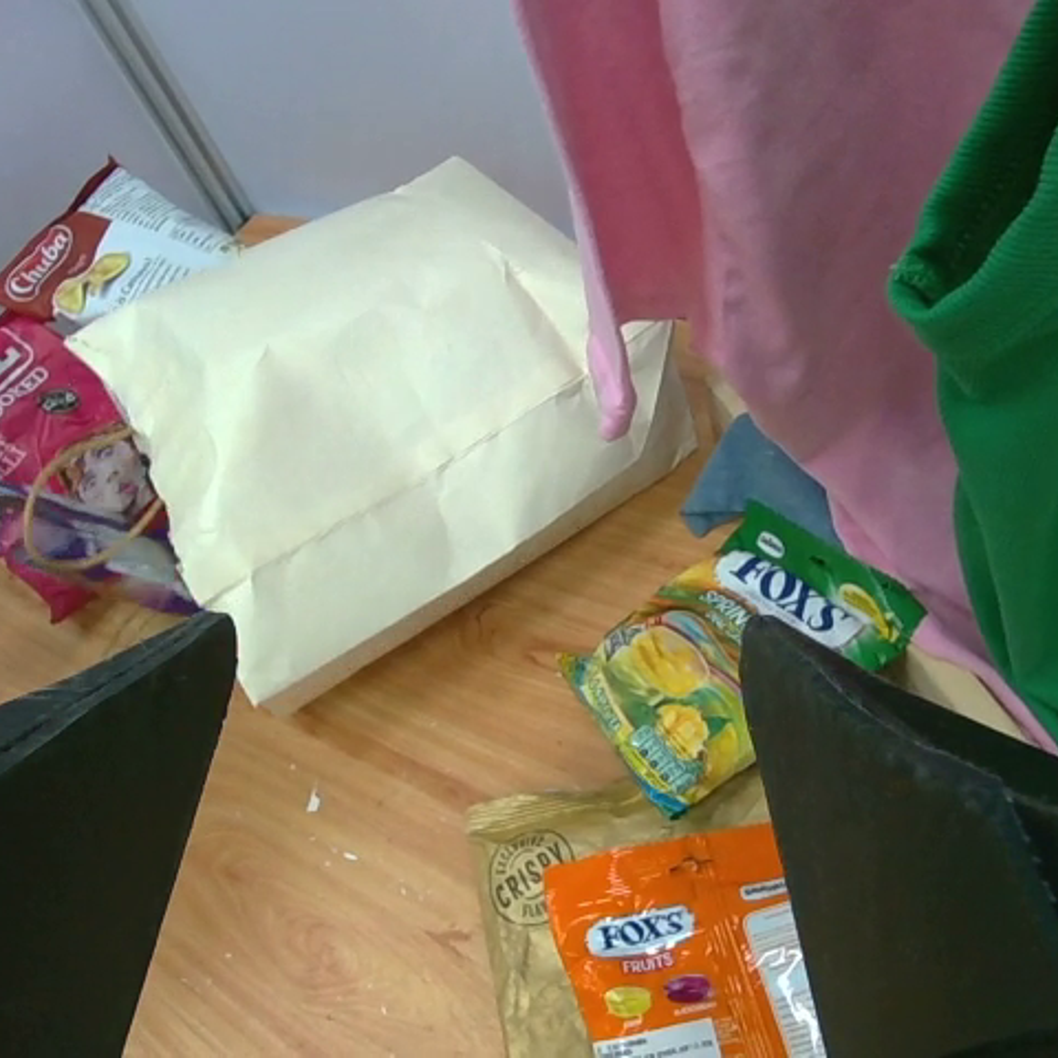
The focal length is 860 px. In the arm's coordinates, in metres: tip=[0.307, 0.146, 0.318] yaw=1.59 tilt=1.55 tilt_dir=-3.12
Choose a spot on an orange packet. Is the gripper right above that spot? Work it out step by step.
Orange packet: pixel (675, 931)
Spot straight below the gripper: (666, 959)
Error right in the picture ≈ 0.004 m
Error up in the picture ≈ 0.010 m
Picture right, in the arm's axes = (cos(yaw), sin(yaw)) = (cos(1.59), sin(1.59)) = (-0.019, 1.000)
Picture up, in the arm's axes = (-sin(yaw), cos(yaw)) = (-1.000, -0.019)
Move = error right * picture right + error up * picture up = 0.004 * (-0.019, 1.000) + 0.010 * (-1.000, -0.019) = (-0.010, 0.004) m
New position = tip + move = (0.307, 0.146) + (-0.010, 0.004) = (0.297, 0.150) m
Distance to move = sqrt((-0.010)^2 + 0.004^2) = 0.011 m
Lined up (within 0.02 m)? 0.011 < 0.02, so yes
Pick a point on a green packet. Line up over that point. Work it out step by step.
Green packet: pixel (662, 688)
Spot straight below the gripper: (666, 959)
Error right in the picture ≈ 0.009 m
Error up in the picture ≈ 0.119 m
Picture right, in the arm's axes = (cos(yaw), sin(yaw)) = (cos(1.59), sin(1.59)) = (-0.019, 1.000)
Picture up, in the arm's axes = (-sin(yaw), cos(yaw)) = (-1.000, -0.019)
Move = error right * picture right + error up * picture up = 0.009 * (-0.019, 1.000) + 0.119 * (-1.000, -0.019) = (-0.119, 0.007) m
New position = tip + move = (0.307, 0.146) + (-0.119, 0.007) = (0.188, 0.153) m
Distance to move = sqrt((-0.119)^2 + 0.007^2) = 0.119 m
Lined up to begin with (within 0.02 m)? 0.119 >= 0.02, so no
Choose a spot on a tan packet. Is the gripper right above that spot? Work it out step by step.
Tan packet: pixel (530, 832)
Spot straight below the gripper: (666, 959)
Error right in the picture ≈ -0.063 m
Error up in the picture ≈ 0.066 m
Picture right, in the arm's axes = (cos(yaw), sin(yaw)) = (cos(1.59), sin(1.59)) = (-0.019, 1.000)
Picture up, in the arm's axes = (-sin(yaw), cos(yaw)) = (-1.000, -0.019)
Move = error right * picture right + error up * picture up = -0.063 * (-0.019, 1.000) + 0.066 * (-1.000, -0.019) = (-0.065, -0.064) m
New position = tip + move = (0.307, 0.146) + (-0.065, -0.064) = (0.242, 0.082) m
Distance to move = sqrt((-0.065)^2 + (-0.064)^2) = 0.091 m
Lined up (within 0.02 m)? 0.091 >= 0.02, so no
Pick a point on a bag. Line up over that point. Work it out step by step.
Bag: pixel (378, 373)
Spot straight below the gripper: (666, 959)
Error right in the picture ≈ -0.120 m
Error up in the picture ≈ 0.286 m
Picture right, in the arm's axes = (cos(yaw), sin(yaw)) = (cos(1.59), sin(1.59)) = (-0.019, 1.000)
Picture up, in the arm's axes = (-sin(yaw), cos(yaw)) = (-1.000, -0.019)
Move = error right * picture right + error up * picture up = -0.120 * (-0.019, 1.000) + 0.286 * (-1.000, -0.019) = (-0.284, -0.125) m
New position = tip + move = (0.307, 0.146) + (-0.284, -0.125) = (0.023, 0.021) m
Distance to move = sqrt((-0.284)^2 + (-0.125)^2) = 0.310 m
Lined up to begin with (within 0.02 m)? 0.310 >= 0.02, so no
